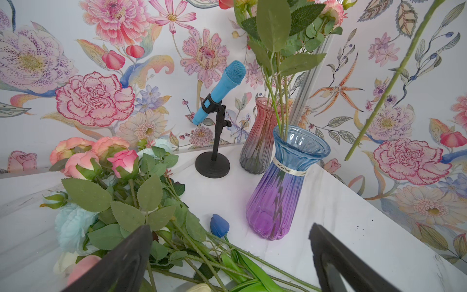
How distant is the blue bud seen at (219, 225) from the gripper fingertips?
25.6 cm
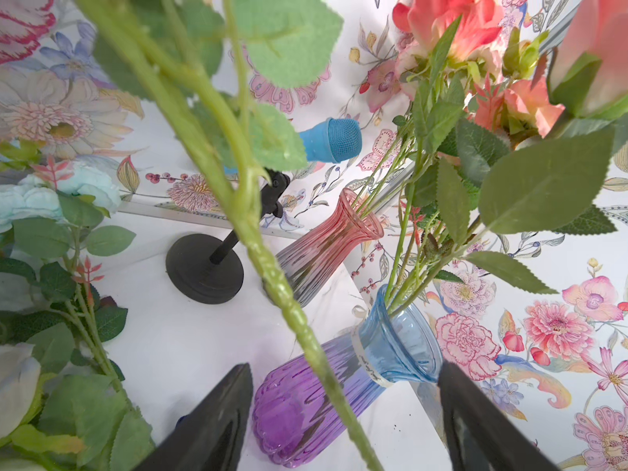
How distant is the blue microphone seen at (331, 139) from the gripper fingertips?
24.4 cm
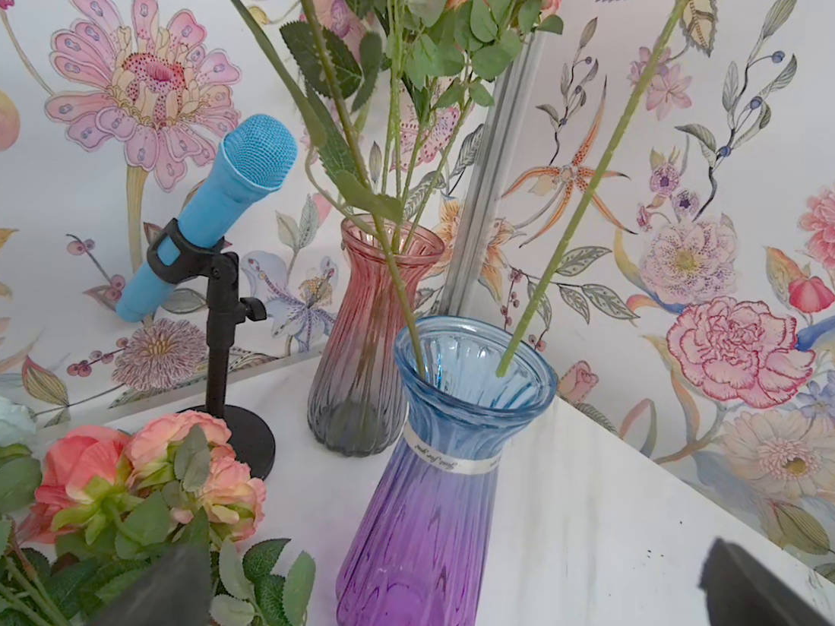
How distant is the purple vase seen at (412, 571) from the gripper fingertips?
26.0 cm
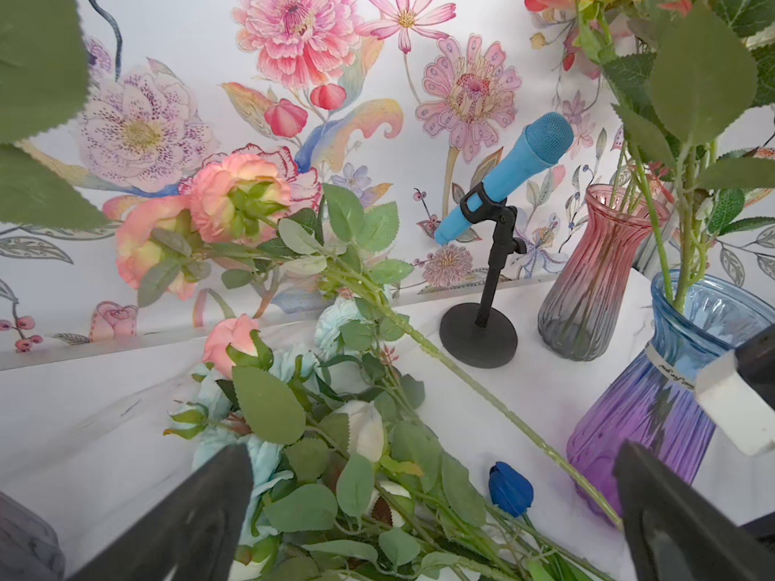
How distant is the blue microphone seen at (545, 140) from the gripper fingertips?
33.8 cm
